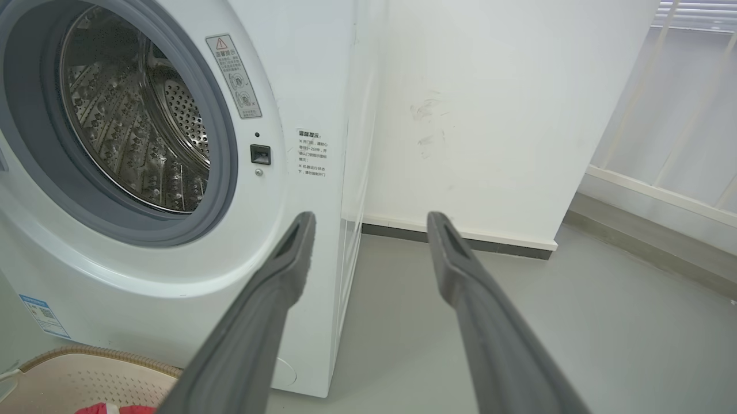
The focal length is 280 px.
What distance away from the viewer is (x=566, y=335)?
0.73 metres

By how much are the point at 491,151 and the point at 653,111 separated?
2.891 ft

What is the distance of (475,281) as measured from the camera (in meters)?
0.08

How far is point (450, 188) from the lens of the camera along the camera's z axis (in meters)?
0.94

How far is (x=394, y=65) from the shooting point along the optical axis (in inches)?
31.23

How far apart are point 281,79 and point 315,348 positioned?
0.40m

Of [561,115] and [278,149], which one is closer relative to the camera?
[278,149]

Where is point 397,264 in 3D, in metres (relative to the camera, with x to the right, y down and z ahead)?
(0.098, 0.198, 0.932)

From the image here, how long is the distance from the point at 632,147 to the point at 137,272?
1.76 metres

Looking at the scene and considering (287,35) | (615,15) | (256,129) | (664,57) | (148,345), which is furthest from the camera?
(664,57)

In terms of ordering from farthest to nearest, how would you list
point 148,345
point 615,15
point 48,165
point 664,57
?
point 664,57, point 615,15, point 148,345, point 48,165

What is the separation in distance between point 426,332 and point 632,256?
3.255 ft

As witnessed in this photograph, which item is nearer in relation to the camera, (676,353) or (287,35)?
(287,35)

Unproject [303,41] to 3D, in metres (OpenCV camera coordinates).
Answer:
(-0.056, -0.144, 0.249)

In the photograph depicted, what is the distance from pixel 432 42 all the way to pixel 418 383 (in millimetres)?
833

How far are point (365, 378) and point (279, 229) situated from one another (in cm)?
43.1

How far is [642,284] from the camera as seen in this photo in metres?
0.94

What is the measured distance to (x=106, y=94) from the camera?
0.57 m

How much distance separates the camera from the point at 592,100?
775 millimetres

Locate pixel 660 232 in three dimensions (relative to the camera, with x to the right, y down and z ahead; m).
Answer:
(1.256, 0.121, 1.159)

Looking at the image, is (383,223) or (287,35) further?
(383,223)

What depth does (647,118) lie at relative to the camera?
115.0 centimetres

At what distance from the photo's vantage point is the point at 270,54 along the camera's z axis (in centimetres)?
25.6
